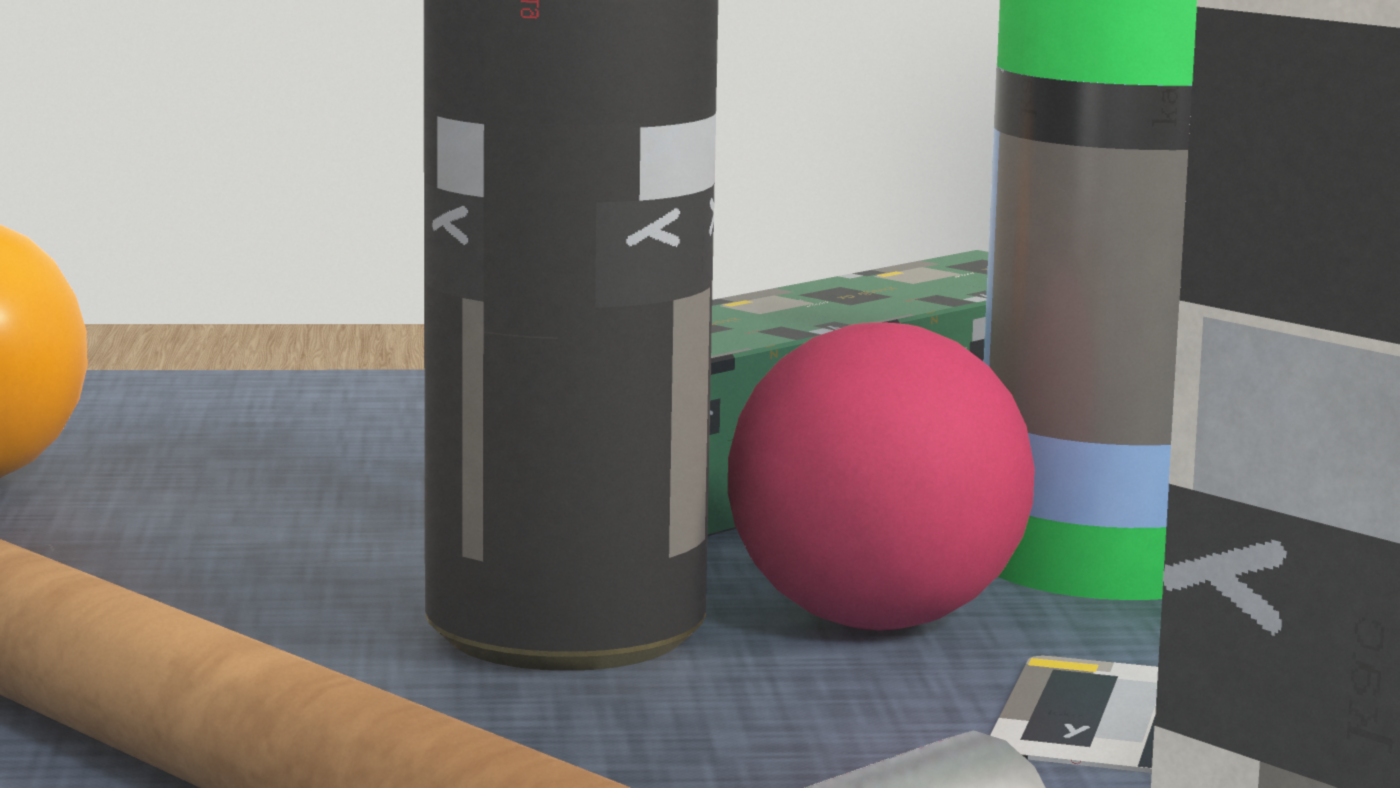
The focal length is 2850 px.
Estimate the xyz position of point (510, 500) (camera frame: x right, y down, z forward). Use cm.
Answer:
(-3.4, 1.9, 51.0)

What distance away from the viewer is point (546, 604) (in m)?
0.51

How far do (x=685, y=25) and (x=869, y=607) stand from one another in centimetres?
11.3

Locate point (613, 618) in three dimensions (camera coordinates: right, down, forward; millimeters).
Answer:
(-16, 41, 516)

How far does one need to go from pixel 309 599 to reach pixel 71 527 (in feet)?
0.24

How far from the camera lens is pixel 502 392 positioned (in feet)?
1.66

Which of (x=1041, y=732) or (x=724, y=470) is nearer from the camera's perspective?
(x=1041, y=732)

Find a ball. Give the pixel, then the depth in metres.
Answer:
(880,476), 0.516 metres

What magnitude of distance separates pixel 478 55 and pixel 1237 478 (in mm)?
239

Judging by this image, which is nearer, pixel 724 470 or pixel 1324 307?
pixel 1324 307

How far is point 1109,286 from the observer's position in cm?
55.6

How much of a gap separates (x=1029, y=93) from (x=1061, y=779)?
151 mm

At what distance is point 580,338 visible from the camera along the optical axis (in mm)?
502

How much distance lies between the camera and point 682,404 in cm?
51.6

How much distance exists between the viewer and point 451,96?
1.646 feet

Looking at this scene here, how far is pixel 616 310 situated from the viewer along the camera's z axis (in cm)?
50.3

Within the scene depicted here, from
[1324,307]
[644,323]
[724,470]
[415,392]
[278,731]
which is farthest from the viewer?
[415,392]

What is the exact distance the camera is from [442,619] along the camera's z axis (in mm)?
526
